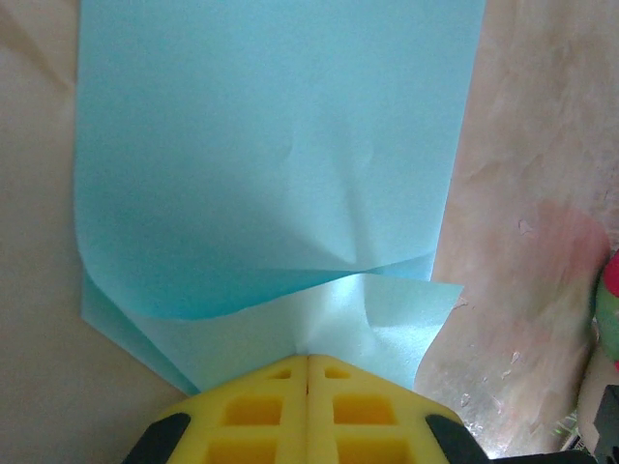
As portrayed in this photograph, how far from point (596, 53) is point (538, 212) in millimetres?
76

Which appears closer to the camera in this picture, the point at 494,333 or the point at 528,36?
the point at 528,36

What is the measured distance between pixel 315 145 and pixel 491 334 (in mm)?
132

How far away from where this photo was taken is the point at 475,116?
0.388 feet

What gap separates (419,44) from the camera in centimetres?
9.5

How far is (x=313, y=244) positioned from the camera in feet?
0.288

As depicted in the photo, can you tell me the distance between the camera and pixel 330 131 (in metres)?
0.083

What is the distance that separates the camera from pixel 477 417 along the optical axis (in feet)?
0.582

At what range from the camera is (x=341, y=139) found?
0.086m

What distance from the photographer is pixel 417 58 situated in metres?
0.095

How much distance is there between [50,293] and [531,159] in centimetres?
16.5

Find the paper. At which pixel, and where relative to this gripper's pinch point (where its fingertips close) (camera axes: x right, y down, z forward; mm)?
(280,164), offset (-5, -48, -17)

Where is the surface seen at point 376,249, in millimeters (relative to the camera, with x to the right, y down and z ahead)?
(20, 4, 102)

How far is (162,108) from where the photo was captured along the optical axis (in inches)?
2.38

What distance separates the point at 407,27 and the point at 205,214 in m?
0.067

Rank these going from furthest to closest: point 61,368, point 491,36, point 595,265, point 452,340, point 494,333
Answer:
1. point 595,265
2. point 494,333
3. point 452,340
4. point 491,36
5. point 61,368

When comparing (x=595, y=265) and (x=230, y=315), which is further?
(x=595, y=265)

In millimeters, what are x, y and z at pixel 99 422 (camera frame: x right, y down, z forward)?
(-36, 33, 66)
